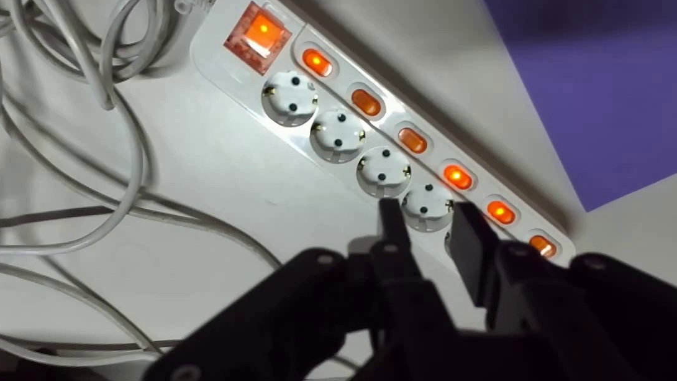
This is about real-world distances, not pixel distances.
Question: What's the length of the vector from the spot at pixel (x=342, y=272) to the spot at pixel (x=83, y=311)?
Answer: approximately 431 millimetres

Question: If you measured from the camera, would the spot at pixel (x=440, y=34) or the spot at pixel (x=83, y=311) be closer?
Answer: the spot at pixel (x=440, y=34)

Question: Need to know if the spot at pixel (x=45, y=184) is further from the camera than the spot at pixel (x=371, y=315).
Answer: yes

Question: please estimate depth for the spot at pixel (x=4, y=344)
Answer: approximately 475 millimetres

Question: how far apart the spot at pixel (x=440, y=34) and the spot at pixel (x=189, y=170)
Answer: approximately 229 millimetres

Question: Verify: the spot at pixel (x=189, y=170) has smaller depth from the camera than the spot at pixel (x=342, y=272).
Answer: no

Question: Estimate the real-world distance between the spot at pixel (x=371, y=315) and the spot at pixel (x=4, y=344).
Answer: approximately 510 millimetres

